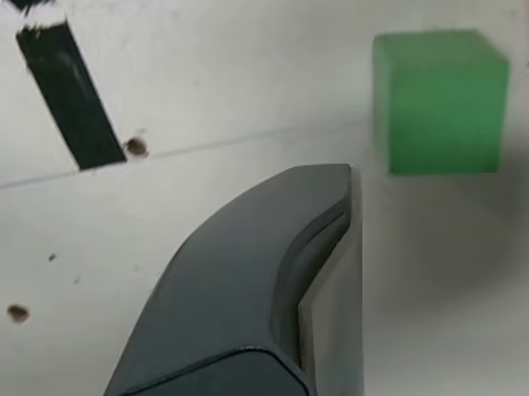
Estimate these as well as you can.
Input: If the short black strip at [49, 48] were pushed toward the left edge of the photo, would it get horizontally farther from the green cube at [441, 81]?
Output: Yes
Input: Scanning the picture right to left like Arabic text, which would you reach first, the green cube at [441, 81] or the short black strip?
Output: The green cube
